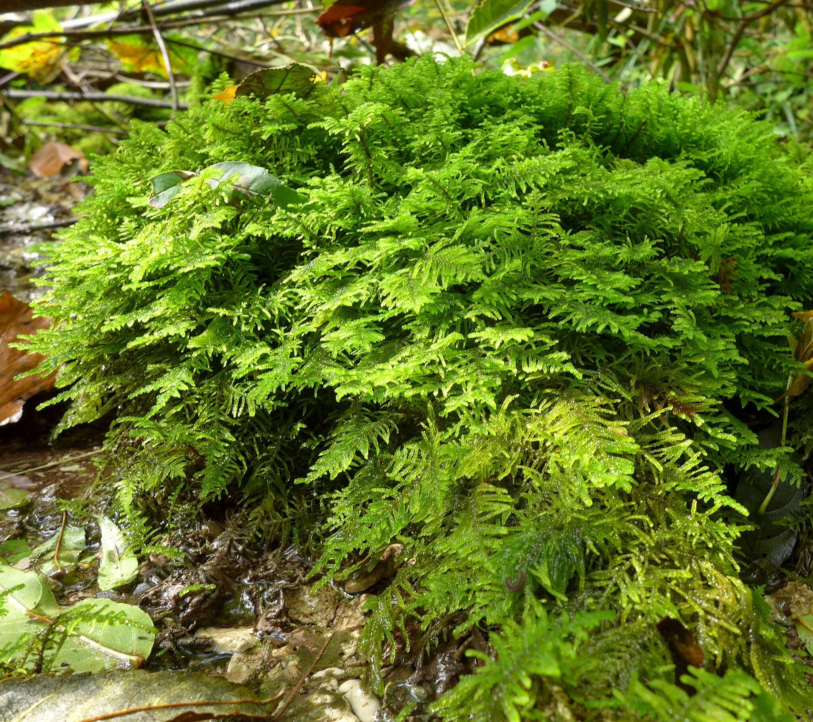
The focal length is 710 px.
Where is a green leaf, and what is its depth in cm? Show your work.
Location: (239, 184)
Edges: (151, 182), (306, 197)
Size in the image = √((306 − 151)² + (197 − 182)²) = 156 px
Real size ≈ 4.9 cm
Depth = focal length × real size ÷ size in the image = 710 × 4.9 ÷ 156 = 22.3 cm
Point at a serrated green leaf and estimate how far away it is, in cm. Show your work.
Location: (103, 637)
Edges: (49, 660), (154, 629)
Size in the image = √((154 − 49)² + (660 − 629)²) = 109 px
Real size ≈ 2.8 cm
Depth = focal length × real size ÷ size in the image = 710 × 2.8 ÷ 109 = 18.2 cm
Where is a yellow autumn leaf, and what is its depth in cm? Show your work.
Location: (143, 56)
Edges: (107, 45), (184, 69)
Size in the image = √((184 − 107)² + (69 − 45)²) = 81 px
Real size ≈ 4.9 cm
Depth = focal length × real size ÷ size in the image = 710 × 4.9 ÷ 81 = 43.0 cm
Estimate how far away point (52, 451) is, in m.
0.258
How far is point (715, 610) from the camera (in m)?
0.166
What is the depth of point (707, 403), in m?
0.197
